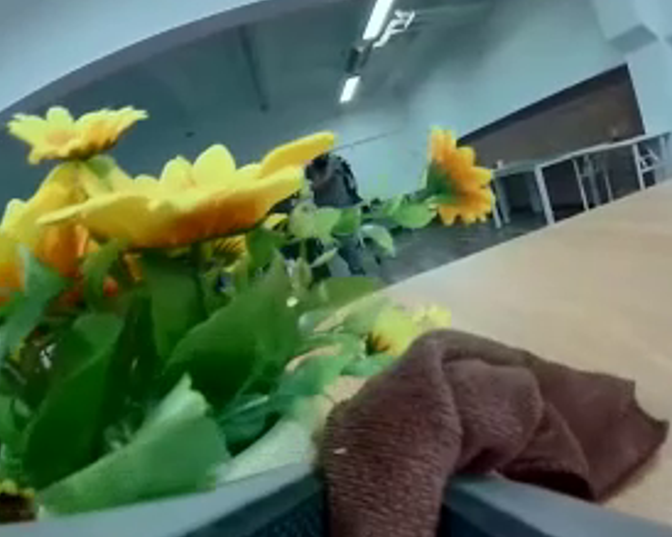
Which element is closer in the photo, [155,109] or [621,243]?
[621,243]

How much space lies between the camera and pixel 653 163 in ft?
7.722

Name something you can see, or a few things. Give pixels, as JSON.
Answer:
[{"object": "brown cloth", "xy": [484, 400]}]

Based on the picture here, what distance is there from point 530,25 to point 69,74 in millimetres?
4214

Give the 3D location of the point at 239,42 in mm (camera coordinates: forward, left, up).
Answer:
(4572, 1361, 3047)

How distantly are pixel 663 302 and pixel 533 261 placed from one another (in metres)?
0.205

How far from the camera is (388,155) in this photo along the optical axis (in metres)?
5.560

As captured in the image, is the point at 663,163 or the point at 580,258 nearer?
the point at 580,258

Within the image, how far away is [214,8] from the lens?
5.980ft

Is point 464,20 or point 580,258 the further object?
point 464,20

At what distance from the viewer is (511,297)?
34.0 cm

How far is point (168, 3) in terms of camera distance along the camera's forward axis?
70.38 inches

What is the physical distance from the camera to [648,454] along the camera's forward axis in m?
0.115

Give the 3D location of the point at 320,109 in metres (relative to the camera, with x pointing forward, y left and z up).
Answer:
(5.616, 0.282, 2.517)

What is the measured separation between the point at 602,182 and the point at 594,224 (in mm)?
3479

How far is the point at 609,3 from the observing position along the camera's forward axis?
2135 mm

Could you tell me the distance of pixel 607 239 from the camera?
397mm

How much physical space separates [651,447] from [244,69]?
619.6 centimetres
